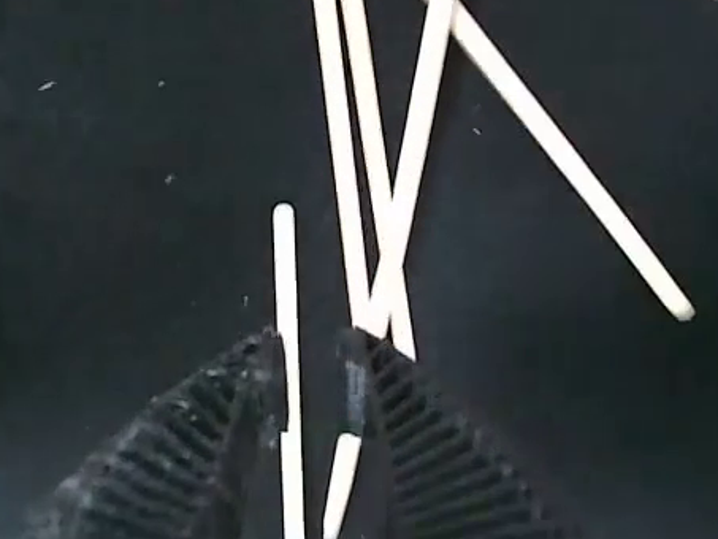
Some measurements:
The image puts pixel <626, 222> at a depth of 21.1 cm.
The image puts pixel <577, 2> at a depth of 19.7 cm.
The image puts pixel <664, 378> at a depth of 22.2 cm.
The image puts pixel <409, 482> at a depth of 9.6 cm.
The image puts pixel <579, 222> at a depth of 21.0 cm.
